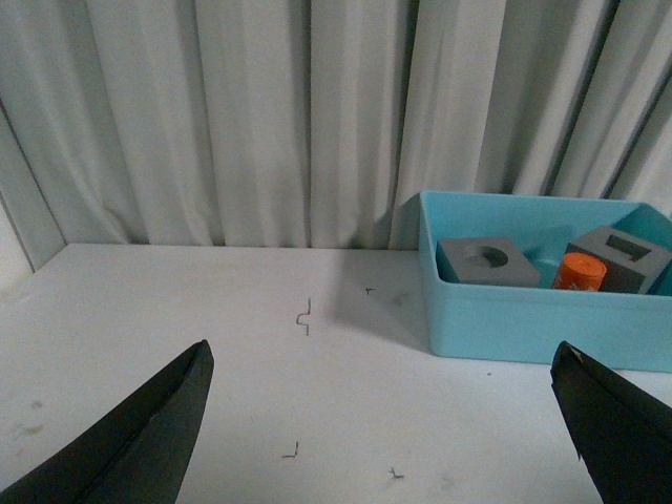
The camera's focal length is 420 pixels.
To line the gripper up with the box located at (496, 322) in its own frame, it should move 156 mm right and 202 mm down.
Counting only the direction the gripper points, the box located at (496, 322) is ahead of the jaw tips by 260 mm.
